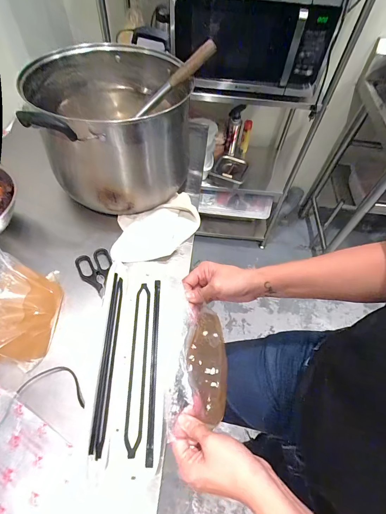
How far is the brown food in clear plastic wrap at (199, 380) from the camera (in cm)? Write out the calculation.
Edge pixels: (206, 306), (167, 440)
True span ≈ 20.0 cm
Apparent span = √((206 - 167)² + (440 - 306)²) = 140 px
Focal length ≈ 280 px
Distance = focal length × true span / apparent span = 280 × 20.0 / 140 = 40.0 cm
